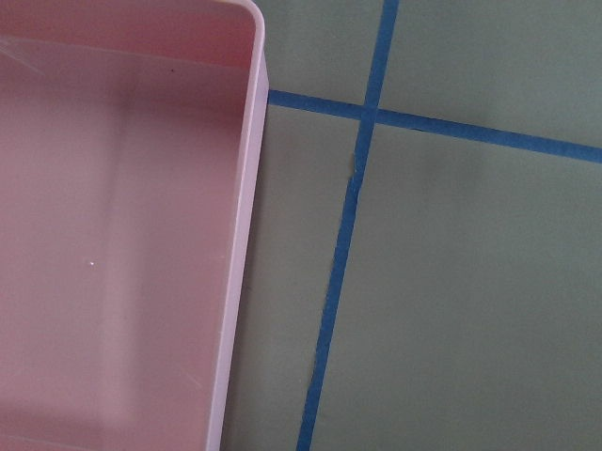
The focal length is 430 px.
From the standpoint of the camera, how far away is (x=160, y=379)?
0.330m

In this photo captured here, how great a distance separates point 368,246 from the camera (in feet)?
1.035

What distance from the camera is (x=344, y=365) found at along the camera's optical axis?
0.325 m

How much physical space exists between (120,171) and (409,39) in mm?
224

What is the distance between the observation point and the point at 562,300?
12.36 inches

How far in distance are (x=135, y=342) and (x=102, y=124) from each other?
16.3 cm

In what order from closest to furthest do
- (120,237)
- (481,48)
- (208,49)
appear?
(208,49), (481,48), (120,237)

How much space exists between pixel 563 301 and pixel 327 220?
0.592ft

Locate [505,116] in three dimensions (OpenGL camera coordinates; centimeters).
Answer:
(14.1, 7.5, -30.2)

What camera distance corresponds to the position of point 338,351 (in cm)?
32.5

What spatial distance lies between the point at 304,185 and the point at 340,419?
0.179m

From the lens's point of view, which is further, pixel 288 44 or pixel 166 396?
pixel 166 396

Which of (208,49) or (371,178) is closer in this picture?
(208,49)

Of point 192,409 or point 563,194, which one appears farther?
point 192,409

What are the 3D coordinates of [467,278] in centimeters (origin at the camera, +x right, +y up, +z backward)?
(12.0, -4.0, -31.5)

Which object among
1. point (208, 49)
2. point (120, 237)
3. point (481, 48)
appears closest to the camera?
point (208, 49)

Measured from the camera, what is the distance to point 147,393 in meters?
0.332

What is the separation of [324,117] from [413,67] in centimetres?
7.0

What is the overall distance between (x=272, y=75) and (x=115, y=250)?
0.561ft

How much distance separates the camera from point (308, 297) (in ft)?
1.054

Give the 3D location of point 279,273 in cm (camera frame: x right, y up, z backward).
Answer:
(-1.6, -3.7, -32.0)

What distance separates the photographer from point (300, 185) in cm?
31.3

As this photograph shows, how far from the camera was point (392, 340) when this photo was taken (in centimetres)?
32.2
